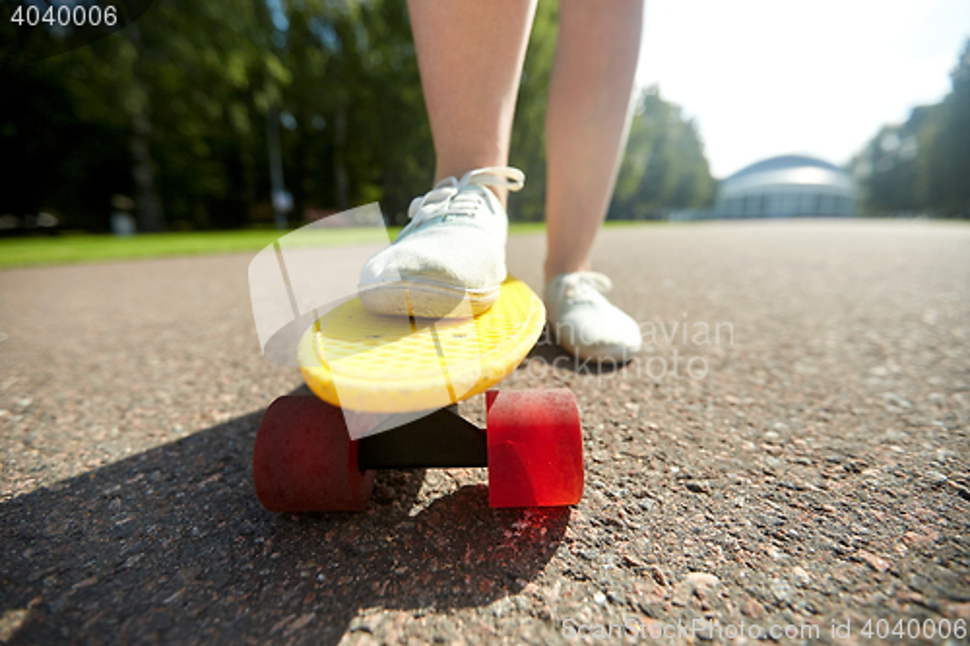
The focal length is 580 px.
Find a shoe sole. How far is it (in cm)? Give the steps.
Pixel: (427, 299)
Endpoints: (359, 295), (497, 299)
Apparent size = sqrt((497 - 359)^2 + (299 - 295)^2) = 138 px
Real size ≈ 8.8 cm
Distance = focal length * real size / apparent size = 580 * 8.8 / 138 = 37.0 cm
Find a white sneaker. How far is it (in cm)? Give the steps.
Pixel: (445, 251)
Endpoints: (387, 313), (518, 171)
Apparent size = sqrt((518 - 387)^2 + (313 - 171)^2) = 193 px
Real size ≈ 13.2 cm
Distance = focal length * real size / apparent size = 580 * 13.2 / 193 = 39.7 cm
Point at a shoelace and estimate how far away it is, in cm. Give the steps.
Pixel: (454, 196)
Endpoints: (408, 216), (520, 171)
Apparent size = sqrt((520 - 408)^2 + (216 - 171)^2) = 121 px
Real size ≈ 10.0 cm
Distance = focal length * real size / apparent size = 580 * 10.0 / 121 = 47.9 cm
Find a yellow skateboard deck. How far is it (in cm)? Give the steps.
Pixel: (418, 354)
Endpoints: (301, 371), (540, 332)
Apparent size = sqrt((540 - 301)^2 + (371 - 332)^2) = 242 px
Real size ≈ 13.9 cm
Distance = focal length * real size / apparent size = 580 * 13.9 / 242 = 33.3 cm
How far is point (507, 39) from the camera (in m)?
0.496
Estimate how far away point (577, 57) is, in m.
0.599
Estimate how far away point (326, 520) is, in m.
0.367
